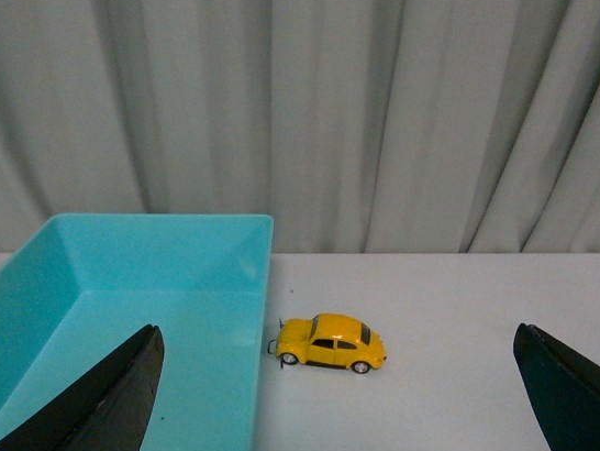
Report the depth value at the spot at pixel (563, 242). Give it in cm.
61.0 cm
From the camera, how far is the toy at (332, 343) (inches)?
16.5 in
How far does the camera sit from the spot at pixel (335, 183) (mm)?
545 mm
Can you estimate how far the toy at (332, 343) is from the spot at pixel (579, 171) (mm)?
378 mm
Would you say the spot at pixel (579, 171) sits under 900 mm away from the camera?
yes
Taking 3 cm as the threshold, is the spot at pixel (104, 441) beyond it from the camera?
yes
